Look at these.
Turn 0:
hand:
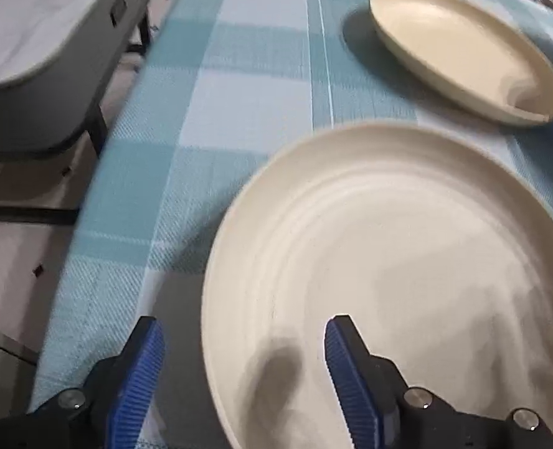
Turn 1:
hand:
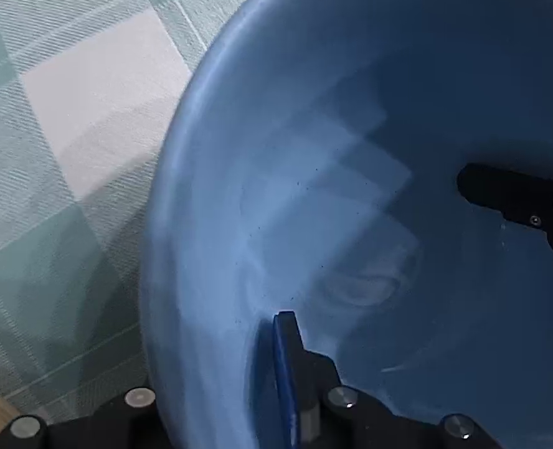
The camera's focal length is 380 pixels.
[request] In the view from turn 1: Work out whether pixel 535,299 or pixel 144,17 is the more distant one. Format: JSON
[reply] {"result": "pixel 144,17"}
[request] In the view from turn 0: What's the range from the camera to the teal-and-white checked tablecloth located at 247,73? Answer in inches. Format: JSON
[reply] {"result_in": 9.6}
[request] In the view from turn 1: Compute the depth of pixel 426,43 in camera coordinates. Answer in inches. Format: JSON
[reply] {"result_in": 3.9}
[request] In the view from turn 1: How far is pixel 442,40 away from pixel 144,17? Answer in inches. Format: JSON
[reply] {"result_in": 5.4}
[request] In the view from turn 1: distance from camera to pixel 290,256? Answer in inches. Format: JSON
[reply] {"result_in": 4.8}
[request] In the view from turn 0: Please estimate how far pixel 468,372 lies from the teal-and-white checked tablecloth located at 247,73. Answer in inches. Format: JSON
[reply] {"result_in": 8.7}
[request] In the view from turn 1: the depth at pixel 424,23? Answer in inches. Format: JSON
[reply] {"result_in": 3.6}
